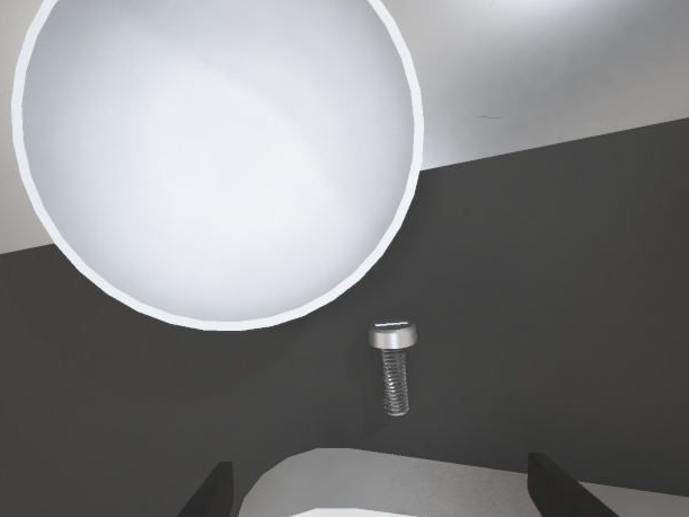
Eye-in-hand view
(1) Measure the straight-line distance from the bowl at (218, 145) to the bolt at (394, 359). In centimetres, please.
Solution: around 10.7 cm
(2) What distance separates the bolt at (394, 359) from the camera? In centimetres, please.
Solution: around 17.6 cm
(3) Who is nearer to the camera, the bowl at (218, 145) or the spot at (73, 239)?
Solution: the spot at (73, 239)
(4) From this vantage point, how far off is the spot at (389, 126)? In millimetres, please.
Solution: around 157 mm
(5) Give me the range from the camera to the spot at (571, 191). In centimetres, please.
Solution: around 18.5 cm
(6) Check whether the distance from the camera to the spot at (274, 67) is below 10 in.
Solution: yes
